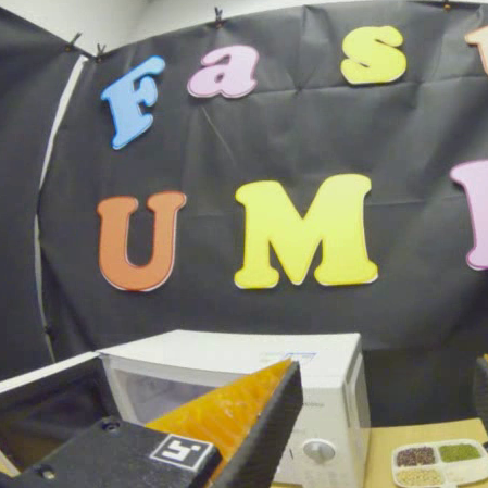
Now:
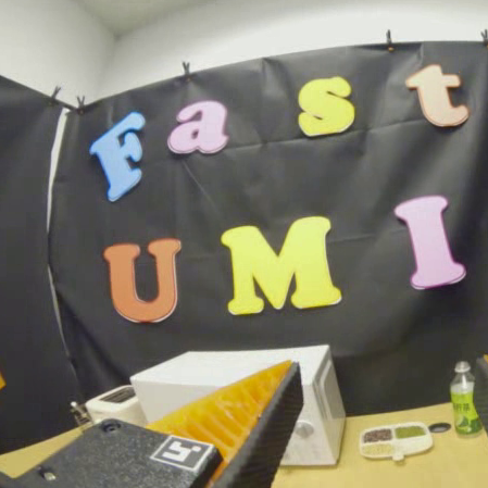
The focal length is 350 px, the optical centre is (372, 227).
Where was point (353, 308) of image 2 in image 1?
[392, 289]
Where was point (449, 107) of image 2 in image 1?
out of view
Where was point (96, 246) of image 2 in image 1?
[90, 198]
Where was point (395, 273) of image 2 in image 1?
[446, 248]
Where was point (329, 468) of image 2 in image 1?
out of view
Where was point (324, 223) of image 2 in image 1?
[363, 182]
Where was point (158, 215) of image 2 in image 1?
[165, 165]
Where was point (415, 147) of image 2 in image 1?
[475, 105]
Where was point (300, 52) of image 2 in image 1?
[347, 2]
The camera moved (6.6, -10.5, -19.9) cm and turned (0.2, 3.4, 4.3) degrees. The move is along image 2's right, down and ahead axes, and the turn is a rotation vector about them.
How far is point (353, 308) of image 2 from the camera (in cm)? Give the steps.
Same point in image 1: (392, 289)
Lens distortion: too large to triangulate
Depth: about 98.4 cm
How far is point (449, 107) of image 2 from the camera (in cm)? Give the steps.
Same point in image 1: out of view, so can't triangulate
Depth: about 112.5 cm
